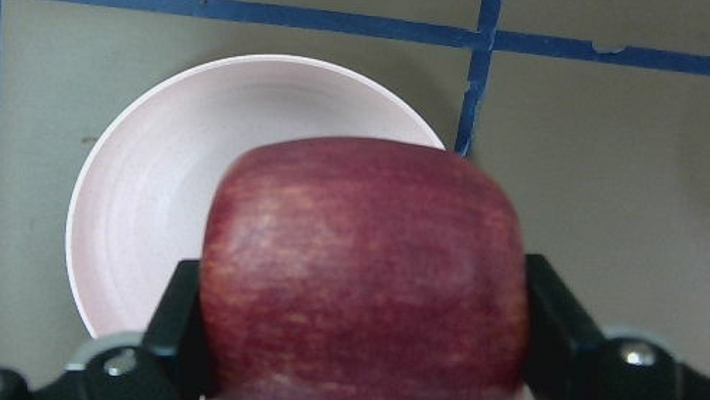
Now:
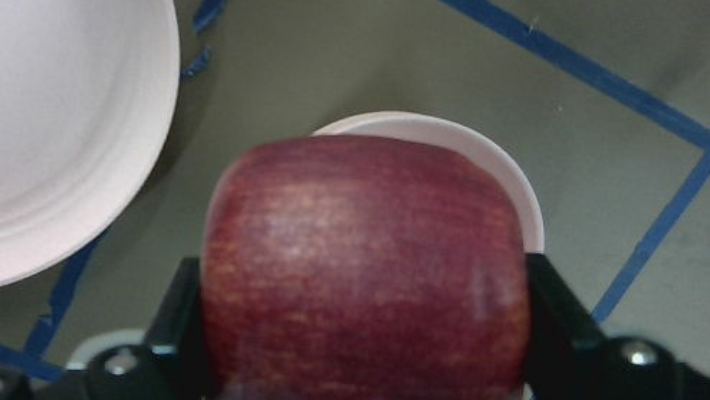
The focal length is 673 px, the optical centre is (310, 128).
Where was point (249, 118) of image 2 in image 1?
[517, 213]
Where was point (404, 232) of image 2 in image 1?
moved
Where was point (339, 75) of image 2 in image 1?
[580, 155]
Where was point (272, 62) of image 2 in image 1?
[522, 164]
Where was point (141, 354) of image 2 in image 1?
on the gripper
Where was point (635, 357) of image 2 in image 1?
on the gripper
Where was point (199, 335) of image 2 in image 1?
on the gripper
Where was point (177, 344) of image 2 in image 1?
on the gripper
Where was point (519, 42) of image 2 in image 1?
out of view
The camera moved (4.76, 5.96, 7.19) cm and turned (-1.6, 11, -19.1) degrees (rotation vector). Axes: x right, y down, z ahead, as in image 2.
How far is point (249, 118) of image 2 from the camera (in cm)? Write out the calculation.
Match in image 1: (517, 213)
Lens distortion: small
Corrected for the turn = (517, 213) rotated by (1.6, -11, 19.1) degrees = (350, 231)
Parallax in y = 231 - 118 = 113 px
Pixels from centre = 231 - 128 = 103 px
Depth = (focal length * move down - pixels from centre * move ahead) / parallax = (673 * 5.96 - 103 * 7.19) / 113 = (4011.08 - 740.57) / 113 = 3270.51 / 113 = 28.9 cm
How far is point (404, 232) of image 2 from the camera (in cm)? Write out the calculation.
Match in image 1: it moved, so can't triangulate
Estimated depth ~ 12.9 cm
